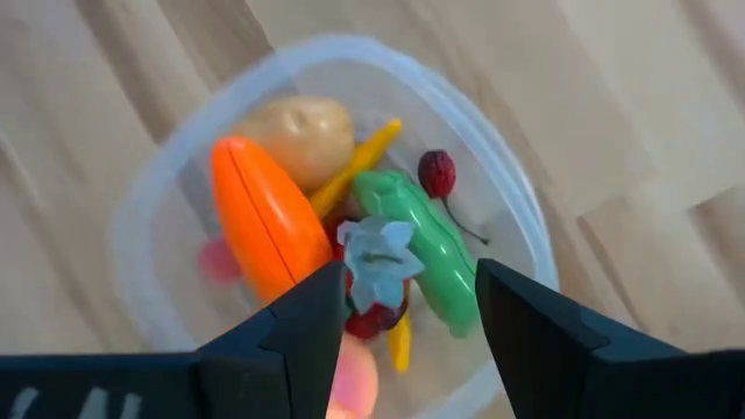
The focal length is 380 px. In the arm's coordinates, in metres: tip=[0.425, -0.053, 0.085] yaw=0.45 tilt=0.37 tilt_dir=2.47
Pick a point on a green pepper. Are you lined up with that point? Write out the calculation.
Green pepper: at (425, 262)
Where the gripper would land: (423, 250)
Gap right in the picture ≈ 0.001 m
Gap up in the picture ≈ -0.005 m
Picture right, in the arm's axes = (cos(yaw), sin(yaw)) = (cos(0.45), sin(0.45)) = (0.900, 0.435)
Picture up, in the arm's axes = (-sin(yaw), cos(yaw)) = (-0.435, 0.900)
Move = gap right × picture right + gap up × picture up = 0.001 × (0.900, 0.435) + (-0.005) × (-0.435, 0.900) = (0.003, -0.004) m
Goal = tip + move = (0.425, -0.053) + (0.003, -0.004) = (0.428, -0.057) m
Length of the move = √(0.003² + (-0.004)²) = 0.005 m
Lined up (within 0.02 m)? 0.005 < 0.02, so yes
